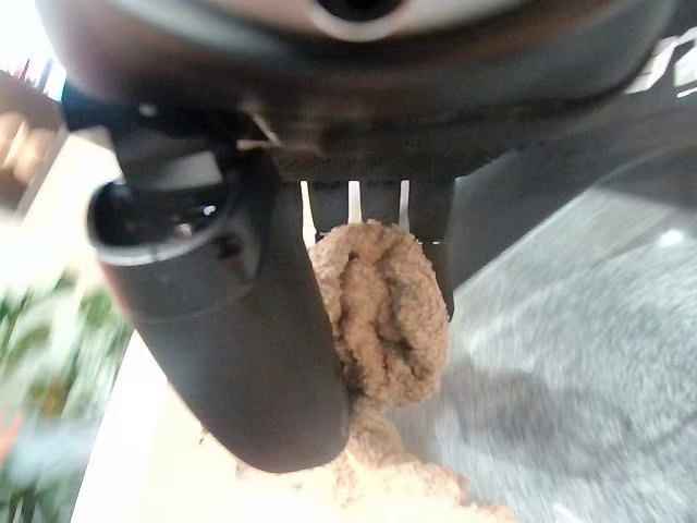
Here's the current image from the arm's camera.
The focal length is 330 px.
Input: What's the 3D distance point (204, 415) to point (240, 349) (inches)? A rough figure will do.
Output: 1
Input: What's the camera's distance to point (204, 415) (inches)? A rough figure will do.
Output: 3
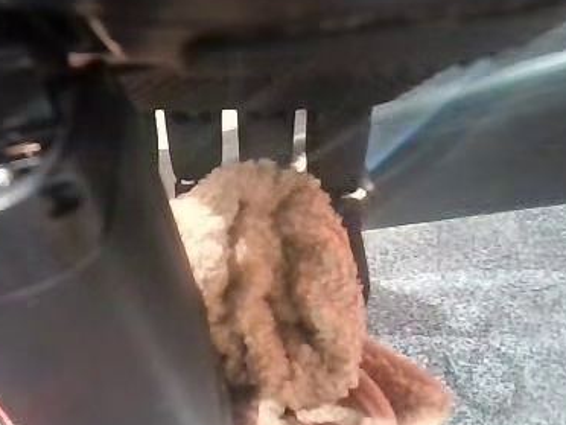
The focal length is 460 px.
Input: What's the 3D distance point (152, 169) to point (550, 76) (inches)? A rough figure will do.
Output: 8
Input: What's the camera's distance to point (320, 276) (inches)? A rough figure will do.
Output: 3
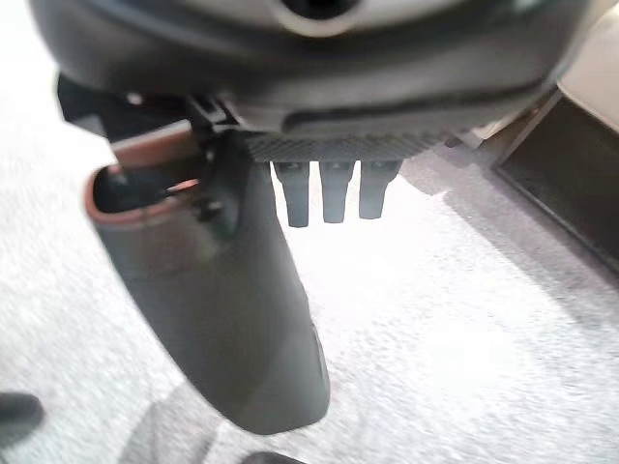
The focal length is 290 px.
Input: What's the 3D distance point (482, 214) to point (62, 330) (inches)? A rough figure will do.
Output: 30
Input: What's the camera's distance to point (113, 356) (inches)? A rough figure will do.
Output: 17
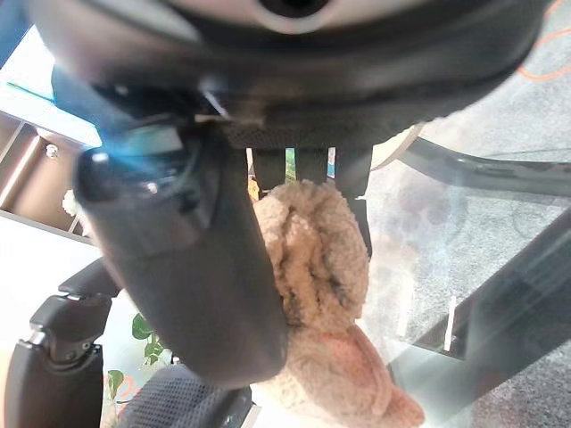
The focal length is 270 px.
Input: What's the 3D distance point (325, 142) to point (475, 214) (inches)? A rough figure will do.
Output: 30
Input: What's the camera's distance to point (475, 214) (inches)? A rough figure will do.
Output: 26
